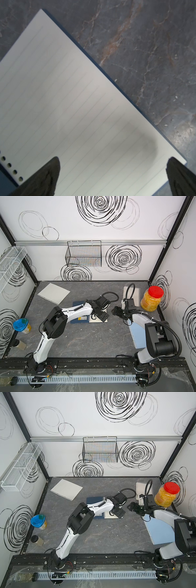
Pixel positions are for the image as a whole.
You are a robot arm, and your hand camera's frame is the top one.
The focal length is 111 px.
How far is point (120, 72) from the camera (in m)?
0.112
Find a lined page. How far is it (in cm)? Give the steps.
Pixel: (68, 104)
Endpoints: (15, 181), (114, 85)
Apparent span = sqrt((114 - 15)**2 + (181 - 85)**2) = 138 px
Physical span ~ 15.3 cm
Depth = focal length * physical span / apparent span = 111 * 15.3 / 138 = 12.3 cm
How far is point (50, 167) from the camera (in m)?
0.081
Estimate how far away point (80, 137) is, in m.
0.118
